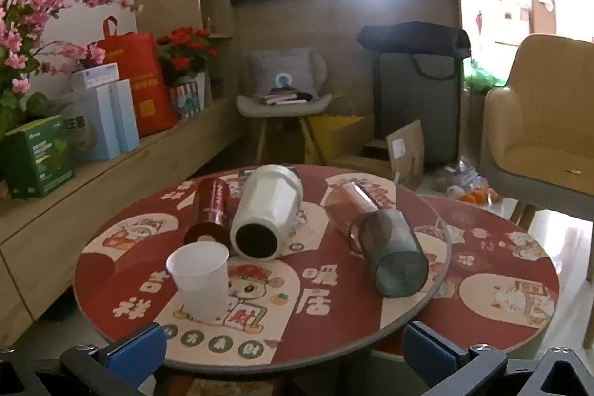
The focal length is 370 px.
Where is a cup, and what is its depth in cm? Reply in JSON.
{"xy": [199, 281], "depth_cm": 34.5}
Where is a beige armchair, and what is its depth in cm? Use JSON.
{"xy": [580, 147], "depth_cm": 84.4}
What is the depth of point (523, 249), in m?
0.545
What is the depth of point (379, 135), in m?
1.862
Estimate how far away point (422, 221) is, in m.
0.544
